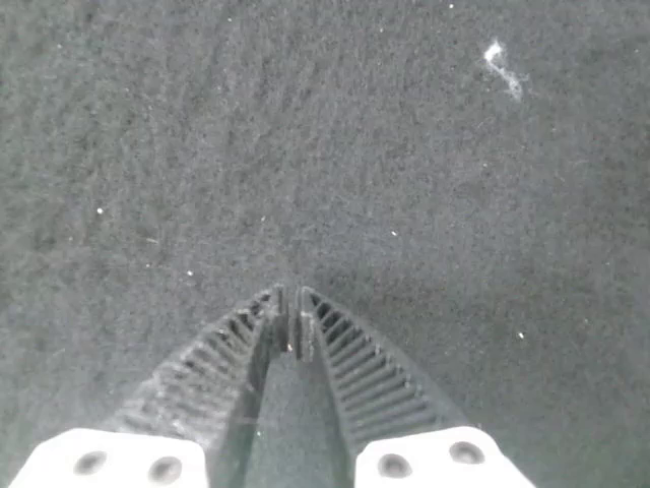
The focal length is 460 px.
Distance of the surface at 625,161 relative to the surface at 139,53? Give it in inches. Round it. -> 6 in
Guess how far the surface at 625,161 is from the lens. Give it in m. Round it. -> 0.14 m
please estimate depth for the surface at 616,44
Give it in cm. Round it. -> 14 cm
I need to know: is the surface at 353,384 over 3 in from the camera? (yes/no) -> yes
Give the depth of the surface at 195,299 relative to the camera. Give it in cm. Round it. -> 14 cm
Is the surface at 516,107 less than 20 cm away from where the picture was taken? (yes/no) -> yes
